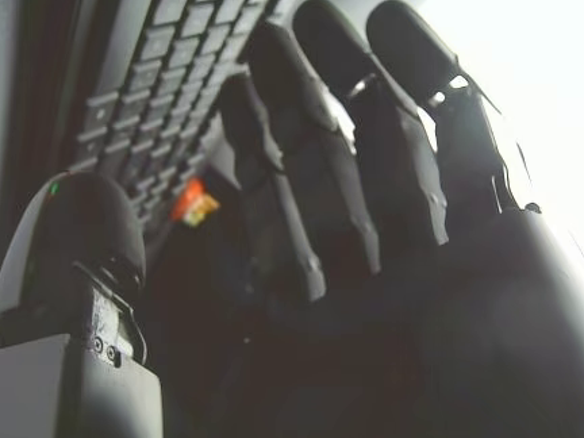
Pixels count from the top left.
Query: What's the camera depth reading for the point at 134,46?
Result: Roughly 7.4 inches.
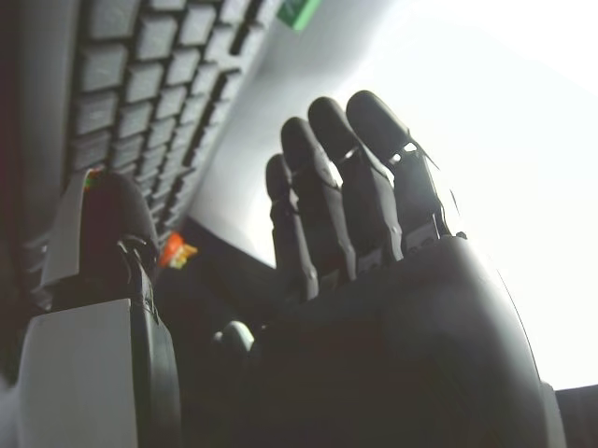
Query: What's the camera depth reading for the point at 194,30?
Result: Roughly 4.8 inches.
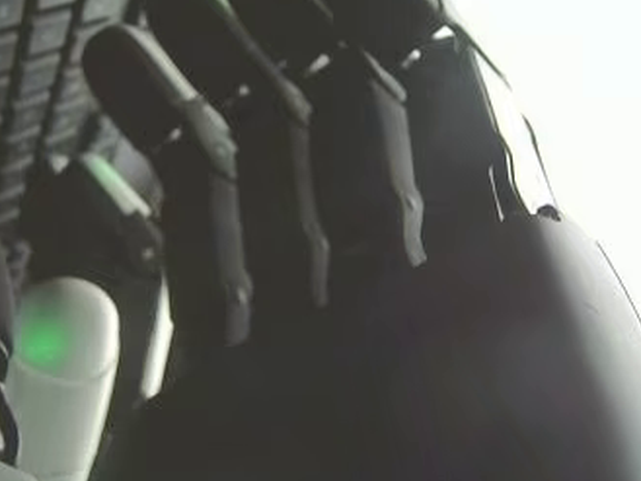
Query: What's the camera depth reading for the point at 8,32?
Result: Roughly 7.6 inches.
